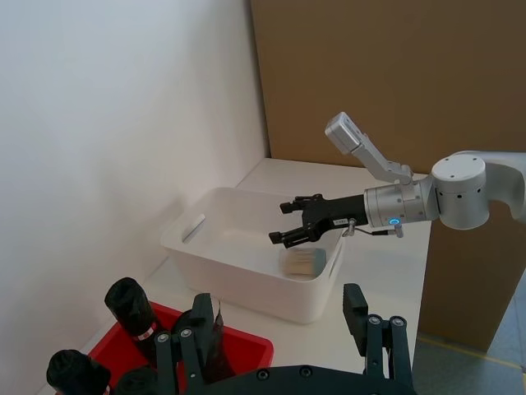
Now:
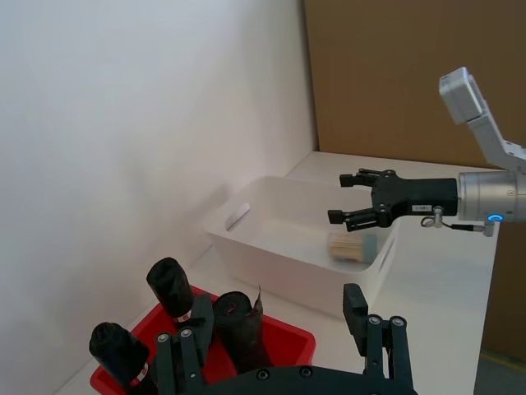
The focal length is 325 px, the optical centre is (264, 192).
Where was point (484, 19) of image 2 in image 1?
[413, 44]
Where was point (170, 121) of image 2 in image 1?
[122, 136]
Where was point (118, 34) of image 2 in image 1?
[65, 49]
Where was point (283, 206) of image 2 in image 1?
[237, 216]
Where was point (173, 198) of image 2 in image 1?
[127, 213]
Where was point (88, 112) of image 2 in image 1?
[34, 131]
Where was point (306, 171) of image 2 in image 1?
[258, 179]
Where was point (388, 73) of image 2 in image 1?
[332, 87]
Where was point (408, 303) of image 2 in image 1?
hidden
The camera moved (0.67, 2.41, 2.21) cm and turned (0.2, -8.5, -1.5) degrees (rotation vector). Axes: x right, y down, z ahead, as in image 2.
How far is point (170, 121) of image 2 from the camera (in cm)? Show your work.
Match in image 1: (122, 136)
Lens distortion: small
Without the rotation = (122, 136) rotated by (-0.2, 8.5, 1.5) degrees = (178, 137)
Parallax in y = 137 − 121 = 16 px
Pixels from centre = 137 − 192 = -55 px
Depth = (focal length × move down − pixels from centre × move ahead) / parallax = (325 × 2.41 − (-55) × 2.21) / 16 = (783.25 − (-121.55)) / 16 = 904.8 / 16 = 56.5 cm
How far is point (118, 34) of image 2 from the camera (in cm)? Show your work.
Match in image 1: (65, 49)
Lens distortion: small
Without the rotation = (65, 49) rotated by (-0.2, 8.5, 1.5) degrees = (130, 57)
Parallax in y = 57 − 34 = 23 px
Pixels from centre = 57 − 192 = -135 px
Depth = (focal length × move down − pixels from centre × move ahead) / parallax = (325 × 2.41 − (-135) × 2.21) / 23 = (783.25 − (-298.35)) / 23 = 1081.6 / 23 = 47.0 cm
